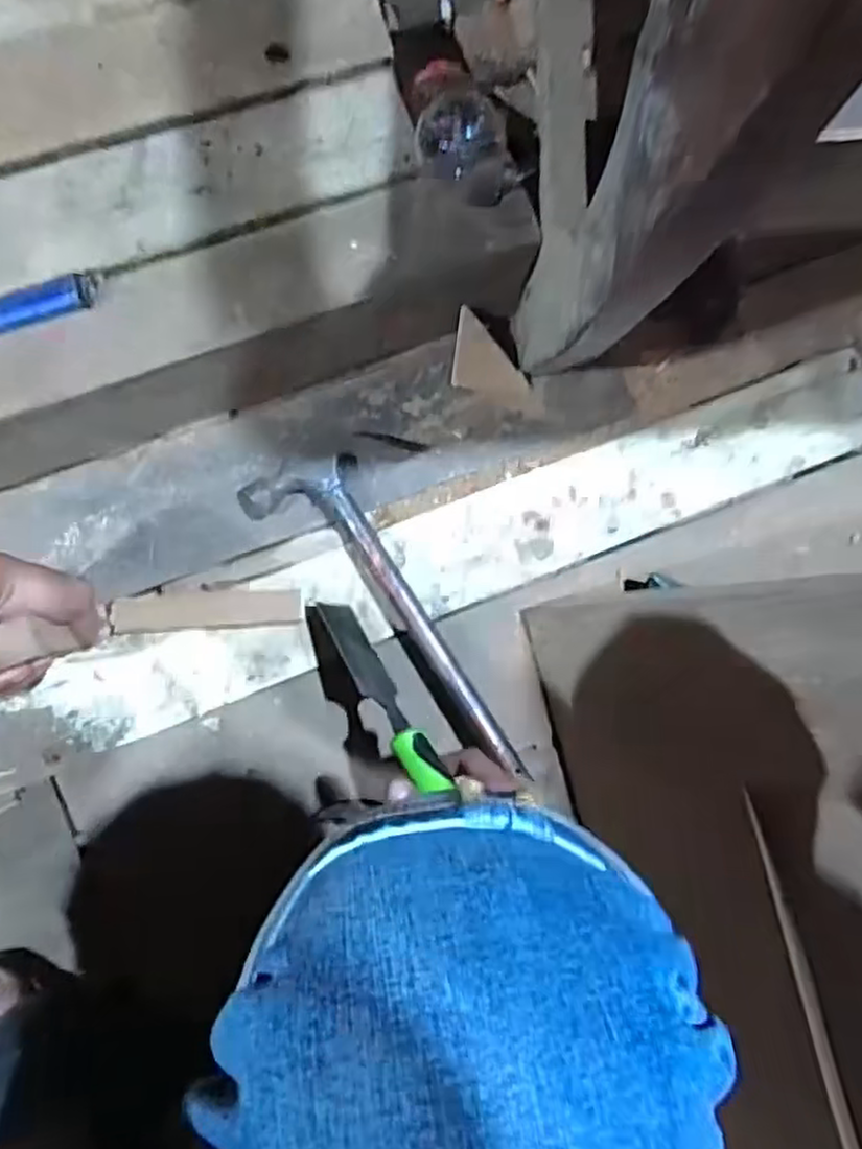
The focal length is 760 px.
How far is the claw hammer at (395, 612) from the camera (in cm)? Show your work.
Opposite edges: (248, 483), (530, 782)
Real size parallel to the image plane ~ 33.3 cm
Apparent size = sqrt((530 - 248)**2 + (782 - 483)**2) = 411 px
Distance = focal length * real size / apparent size = 760 * 33.3 / 411 = 61.6 cm
